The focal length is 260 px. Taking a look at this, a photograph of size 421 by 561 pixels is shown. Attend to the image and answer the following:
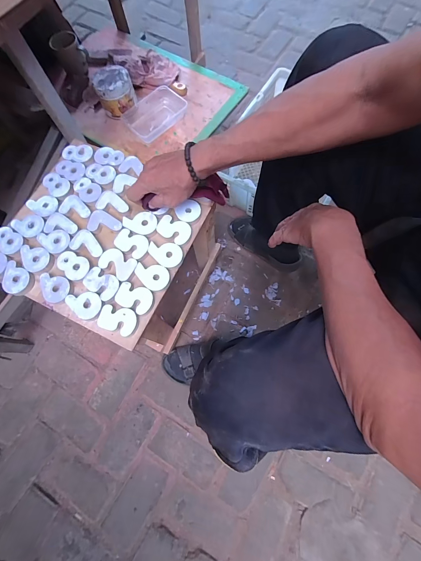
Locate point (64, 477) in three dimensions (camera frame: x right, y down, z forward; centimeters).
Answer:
(-39.2, 53.0, 69.6)

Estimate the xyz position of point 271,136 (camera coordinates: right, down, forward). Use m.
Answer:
(0.078, -0.185, 0.334)

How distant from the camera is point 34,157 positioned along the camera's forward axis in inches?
32.36

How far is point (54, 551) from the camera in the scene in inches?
25.23

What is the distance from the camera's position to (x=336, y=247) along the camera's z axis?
0.305 meters

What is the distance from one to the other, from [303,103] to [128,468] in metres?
0.870

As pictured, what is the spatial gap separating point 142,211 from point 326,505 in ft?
2.696

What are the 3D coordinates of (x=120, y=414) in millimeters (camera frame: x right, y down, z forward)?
(-255, 377, 730)

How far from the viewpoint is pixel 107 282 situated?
0.438 m

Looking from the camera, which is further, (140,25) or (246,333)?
(140,25)

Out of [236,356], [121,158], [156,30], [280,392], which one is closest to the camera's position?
[280,392]

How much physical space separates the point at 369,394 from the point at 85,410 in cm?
76.0

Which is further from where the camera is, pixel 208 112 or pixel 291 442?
pixel 208 112

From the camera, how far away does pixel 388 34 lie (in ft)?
3.972

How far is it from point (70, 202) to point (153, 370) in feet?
1.625

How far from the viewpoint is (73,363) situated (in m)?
0.773

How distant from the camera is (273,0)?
50.18 inches

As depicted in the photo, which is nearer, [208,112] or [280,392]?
[280,392]

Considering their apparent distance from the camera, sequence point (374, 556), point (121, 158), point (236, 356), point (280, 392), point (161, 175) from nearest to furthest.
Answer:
point (280, 392), point (236, 356), point (161, 175), point (121, 158), point (374, 556)

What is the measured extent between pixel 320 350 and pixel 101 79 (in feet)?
2.843

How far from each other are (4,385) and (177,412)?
534 mm

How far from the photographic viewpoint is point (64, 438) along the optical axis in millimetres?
728

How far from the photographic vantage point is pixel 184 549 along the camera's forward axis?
0.636m
